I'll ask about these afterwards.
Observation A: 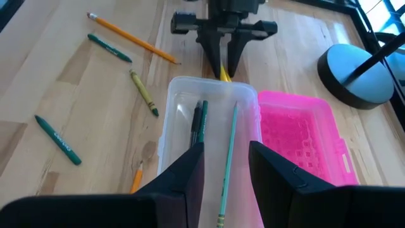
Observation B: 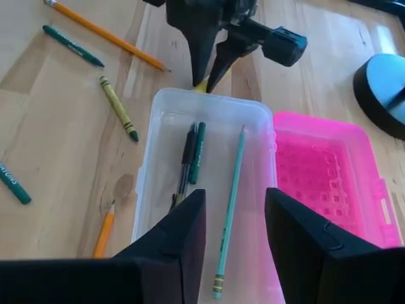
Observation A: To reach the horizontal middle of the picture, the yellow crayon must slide right.
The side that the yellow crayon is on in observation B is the left.
